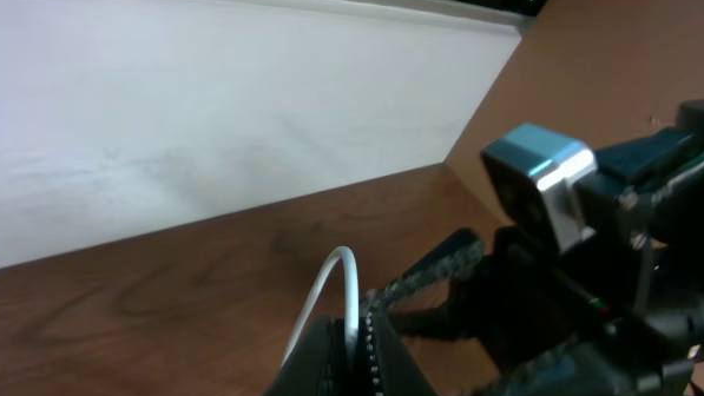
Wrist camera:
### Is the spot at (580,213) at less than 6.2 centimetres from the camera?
no

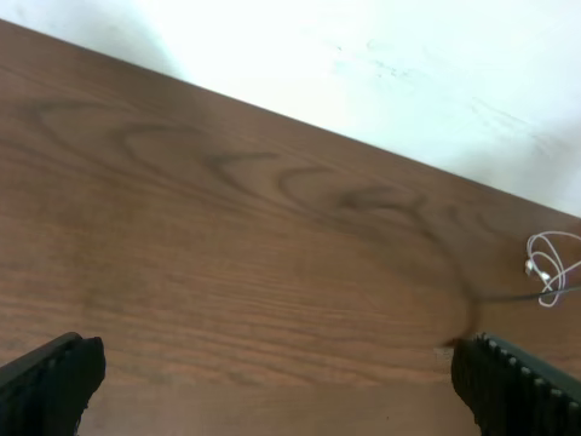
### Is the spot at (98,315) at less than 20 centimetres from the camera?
no

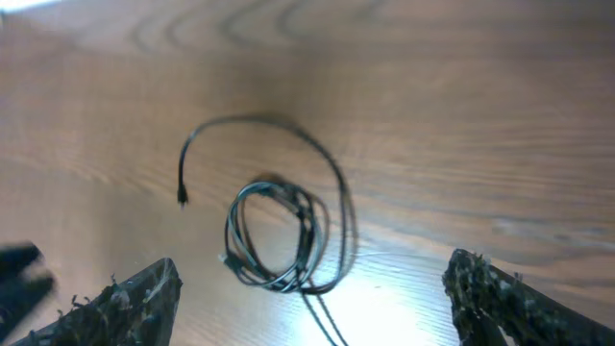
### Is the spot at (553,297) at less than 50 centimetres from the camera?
yes

